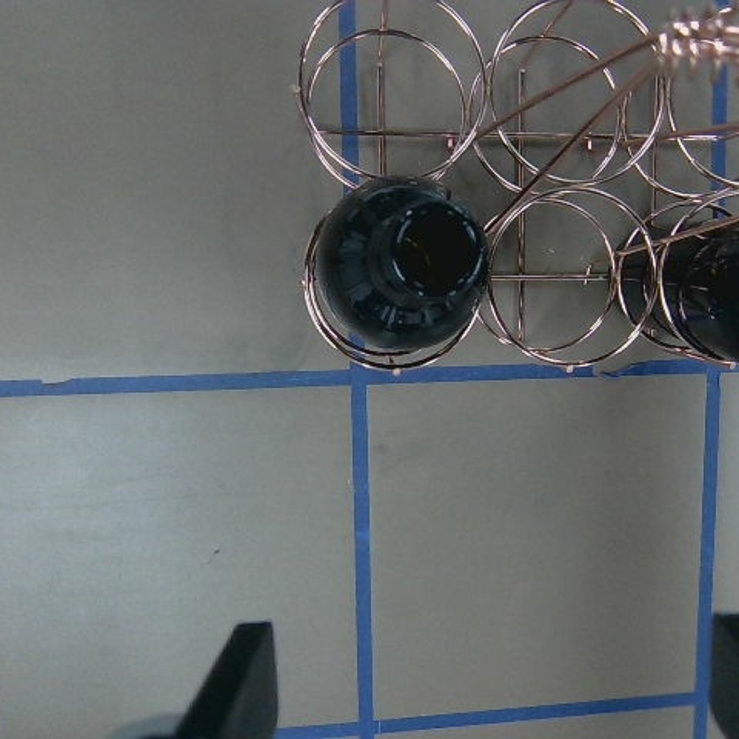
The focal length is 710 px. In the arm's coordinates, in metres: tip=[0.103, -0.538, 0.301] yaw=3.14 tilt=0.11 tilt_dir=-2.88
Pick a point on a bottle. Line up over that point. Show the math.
Bottle: pixel (402, 260)
Spot straight below the gripper: (404, 430)
Gap right in the image ≈ -0.015 m
Gap up in the image ≈ 0.086 m
Image right, in the arm's axes = (cos(yaw), sin(yaw)) = (cos(3.14), sin(3.14)) = (-1.000, 0.002)
Image up, in the arm's axes = (-sin(yaw), cos(yaw)) = (-0.002, -1.000)
Move = gap right × image right + gap up × image up = -0.015 × (-1.000, 0.002) + 0.086 × (-0.002, -1.000) = (0.015, -0.086) m
Target = tip + move = (0.103, -0.538) + (0.015, -0.086) = (0.118, -0.624) m
Length of the move = √(0.015² + (-0.086)²) = 0.087 m
Lined up already (within 0.02 m)? 0.087 ≥ 0.02, so no
